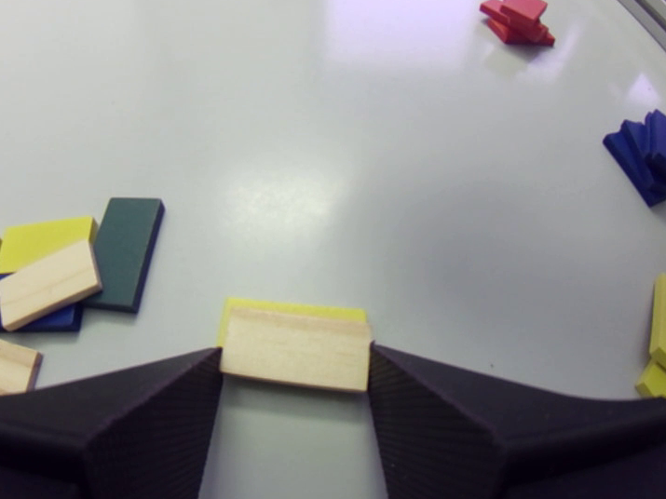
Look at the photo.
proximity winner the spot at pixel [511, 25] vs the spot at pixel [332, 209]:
spot at pixel [332, 209]
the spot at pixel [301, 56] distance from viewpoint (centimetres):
19.4
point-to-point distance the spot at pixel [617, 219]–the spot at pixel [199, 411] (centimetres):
17.8
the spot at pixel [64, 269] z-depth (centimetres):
11.8
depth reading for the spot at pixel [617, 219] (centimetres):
15.5
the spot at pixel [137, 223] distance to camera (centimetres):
13.4
